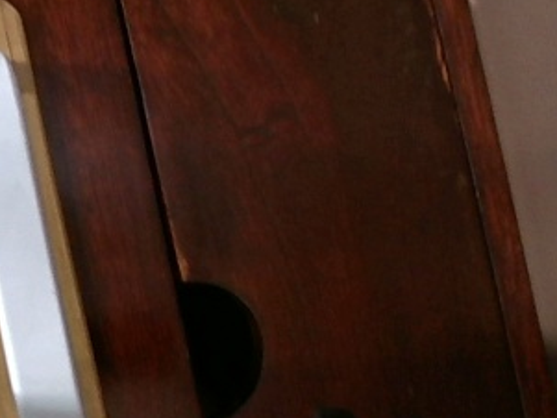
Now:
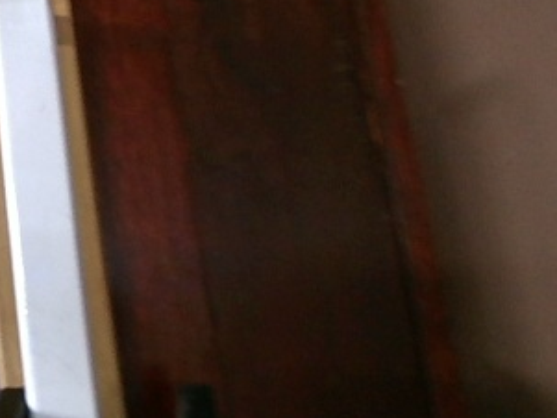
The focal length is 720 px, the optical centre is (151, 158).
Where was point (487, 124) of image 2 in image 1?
out of view
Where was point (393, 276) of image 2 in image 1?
[472, 254]
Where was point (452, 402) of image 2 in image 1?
[546, 402]
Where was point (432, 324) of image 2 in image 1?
[520, 310]
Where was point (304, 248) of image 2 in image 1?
[364, 228]
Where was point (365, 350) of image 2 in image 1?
[444, 351]
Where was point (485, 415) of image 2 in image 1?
out of view
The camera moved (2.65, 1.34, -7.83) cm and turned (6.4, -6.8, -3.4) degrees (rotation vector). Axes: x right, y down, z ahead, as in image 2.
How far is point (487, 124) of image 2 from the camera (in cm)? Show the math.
Match in image 1: out of view, so can't triangulate
Depth ≈ 23.4 cm
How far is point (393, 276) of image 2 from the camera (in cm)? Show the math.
Match in image 1: (472, 254)
Lens distortion: small
Corrected for the turn = (472, 254) rotated by (-6.4, 6.8, 3.4) degrees = (581, 370)
Shift in x = 581 - 393 = 188 px
Pixels from centre = 581 - 151 = 430 px
Depth = (focal length · move right - pixels from centre · move ahead) / shift = (720 · 2.65 - 430 · (-7.83)) / 188 = (1908 - (-3366.9)) / 188 = 5274.9 / 188 = 28.1 cm
